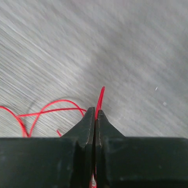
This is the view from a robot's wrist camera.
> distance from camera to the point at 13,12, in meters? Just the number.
0.161
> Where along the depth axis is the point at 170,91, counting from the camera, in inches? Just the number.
7.0
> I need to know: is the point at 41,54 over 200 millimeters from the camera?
no
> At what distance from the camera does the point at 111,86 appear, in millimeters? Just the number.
178
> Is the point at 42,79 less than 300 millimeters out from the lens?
yes
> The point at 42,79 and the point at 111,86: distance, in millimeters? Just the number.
81
